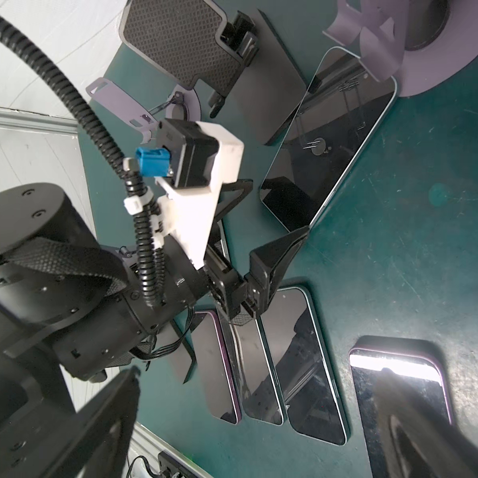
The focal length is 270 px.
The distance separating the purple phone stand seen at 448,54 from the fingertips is 0.220m.
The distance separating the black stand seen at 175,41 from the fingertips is 0.233m.
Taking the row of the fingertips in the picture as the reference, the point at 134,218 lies above it.
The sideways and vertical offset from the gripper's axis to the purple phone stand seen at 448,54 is 0.129m right and 0.105m up.
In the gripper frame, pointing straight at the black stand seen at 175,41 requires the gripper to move up.
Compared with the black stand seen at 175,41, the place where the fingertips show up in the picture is lower.
